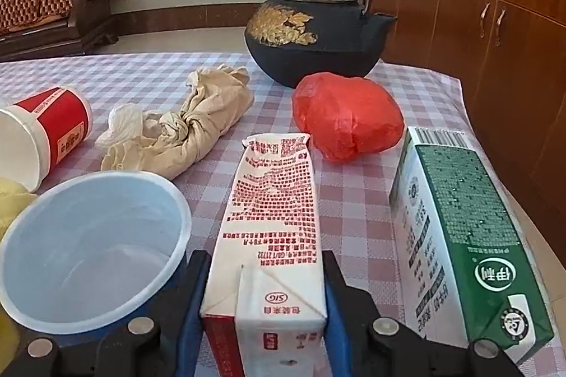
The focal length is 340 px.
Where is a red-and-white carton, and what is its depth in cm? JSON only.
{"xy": [268, 222], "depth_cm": 12.3}
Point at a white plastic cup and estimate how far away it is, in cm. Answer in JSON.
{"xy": [94, 250], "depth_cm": 15.8}
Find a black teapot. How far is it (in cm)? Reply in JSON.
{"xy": [313, 43], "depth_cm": 28.6}
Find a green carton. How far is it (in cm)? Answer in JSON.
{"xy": [464, 233], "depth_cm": 11.0}
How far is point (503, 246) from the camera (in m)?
0.104
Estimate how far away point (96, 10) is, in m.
1.924
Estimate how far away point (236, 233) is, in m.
0.120
